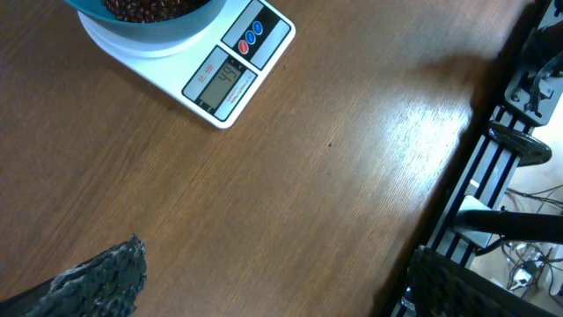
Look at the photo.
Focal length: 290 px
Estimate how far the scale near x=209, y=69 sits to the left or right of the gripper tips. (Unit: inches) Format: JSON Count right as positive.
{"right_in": -3.1}
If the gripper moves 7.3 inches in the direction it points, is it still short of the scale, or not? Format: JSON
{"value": true}
